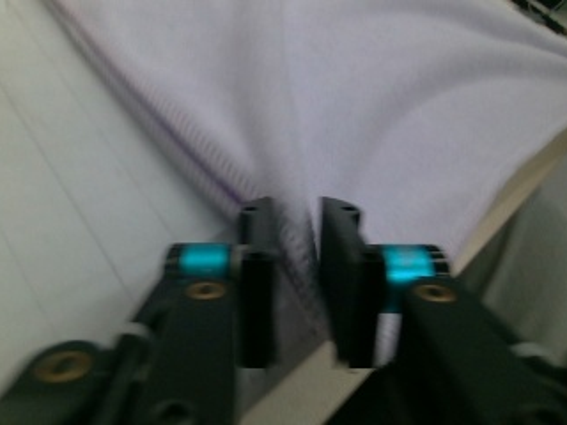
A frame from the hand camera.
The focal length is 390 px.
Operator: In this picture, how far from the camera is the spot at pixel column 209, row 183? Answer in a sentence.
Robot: The spot at pixel column 209, row 183 lies at roughly 12.1 centimetres from the camera.
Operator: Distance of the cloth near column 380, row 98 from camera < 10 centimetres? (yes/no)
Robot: No
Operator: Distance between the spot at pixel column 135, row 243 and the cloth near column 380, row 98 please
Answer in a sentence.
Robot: distance from the spot at pixel column 135, row 243 to the cloth near column 380, row 98 is roughly 14.2 centimetres
